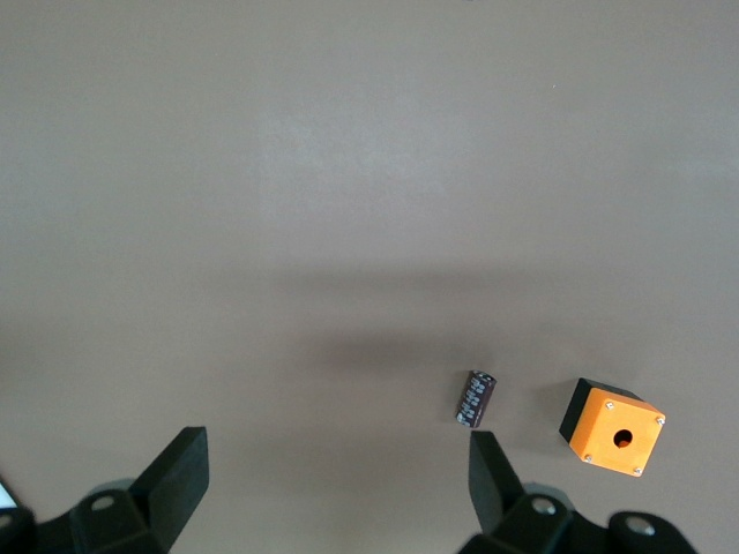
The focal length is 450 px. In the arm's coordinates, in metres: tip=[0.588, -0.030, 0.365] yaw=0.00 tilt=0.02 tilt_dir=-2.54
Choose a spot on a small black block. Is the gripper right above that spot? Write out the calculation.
Small black block: at (478, 399)
Spot straight below the gripper: (365, 290)
Gap right in the picture ≈ 0.130 m
Gap up in the picture ≈ -0.127 m
Picture right, in the arm's axes = (cos(yaw), sin(yaw)) = (cos(0.00), sin(0.00)) = (1.000, 0.000)
Picture up, in the arm's axes = (-sin(yaw), cos(yaw)) = (0.000, 1.000)
Move = gap right × picture right + gap up × picture up = 0.130 × (1.000, 0.000) + (-0.127) × (0.000, 1.000) = (0.130, -0.127) m
New position = tip + move = (0.588, -0.030) + (0.130, -0.127) = (0.718, -0.157) m
Distance to move = √(0.130² + (-0.127)²) = 0.182 m
Lined up (within 0.02 m)? 0.182 ≥ 0.02, so no
